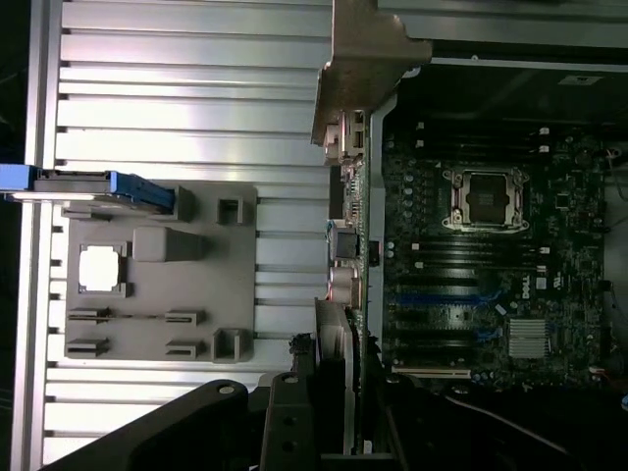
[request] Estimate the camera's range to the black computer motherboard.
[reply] Roughly 44.2 centimeters.
